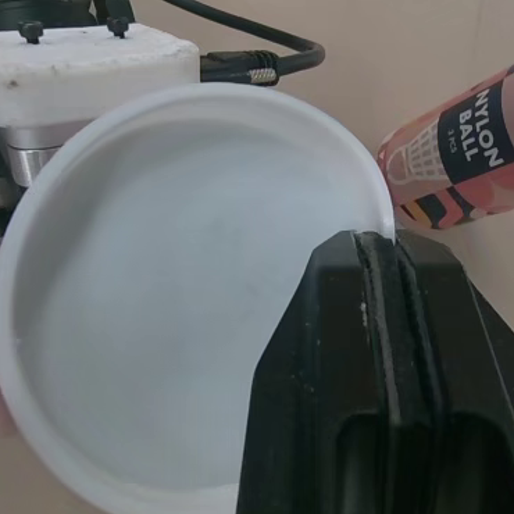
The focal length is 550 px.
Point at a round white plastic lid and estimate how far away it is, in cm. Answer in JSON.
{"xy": [156, 249], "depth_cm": 10.2}
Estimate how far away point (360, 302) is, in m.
0.068
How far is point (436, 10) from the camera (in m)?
0.377
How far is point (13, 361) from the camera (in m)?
0.082
